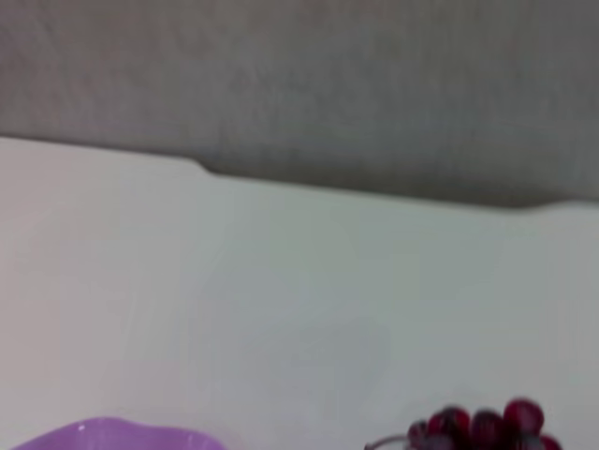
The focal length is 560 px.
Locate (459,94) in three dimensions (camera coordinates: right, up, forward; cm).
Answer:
(12.0, 10.4, 44.7)

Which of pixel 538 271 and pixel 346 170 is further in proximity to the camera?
pixel 346 170

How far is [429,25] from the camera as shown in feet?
1.385

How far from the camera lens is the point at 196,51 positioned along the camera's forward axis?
21.22 inches

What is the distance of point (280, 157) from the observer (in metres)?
0.584

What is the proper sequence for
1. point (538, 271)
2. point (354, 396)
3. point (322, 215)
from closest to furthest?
point (354, 396)
point (538, 271)
point (322, 215)

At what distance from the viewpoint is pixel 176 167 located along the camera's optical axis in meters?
0.652

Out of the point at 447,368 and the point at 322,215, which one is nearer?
the point at 447,368

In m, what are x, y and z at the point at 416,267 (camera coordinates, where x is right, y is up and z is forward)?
(0.092, -0.034, 0.472)

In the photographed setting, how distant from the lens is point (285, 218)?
0.551 metres

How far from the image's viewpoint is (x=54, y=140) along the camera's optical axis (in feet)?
2.432

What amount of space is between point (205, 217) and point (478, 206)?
0.265 m

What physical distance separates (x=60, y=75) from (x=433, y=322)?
0.500 m

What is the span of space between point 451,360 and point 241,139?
0.317m

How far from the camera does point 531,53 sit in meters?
0.402

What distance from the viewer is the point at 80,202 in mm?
632

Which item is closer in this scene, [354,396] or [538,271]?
[354,396]

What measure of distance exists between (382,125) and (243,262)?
0.174 metres

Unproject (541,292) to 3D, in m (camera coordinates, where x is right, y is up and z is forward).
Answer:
(0.177, -0.050, 0.430)

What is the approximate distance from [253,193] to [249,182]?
0.023m

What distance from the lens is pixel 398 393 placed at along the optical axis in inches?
15.00

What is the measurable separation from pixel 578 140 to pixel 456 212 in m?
0.122

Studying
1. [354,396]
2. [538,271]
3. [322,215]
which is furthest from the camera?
[322,215]
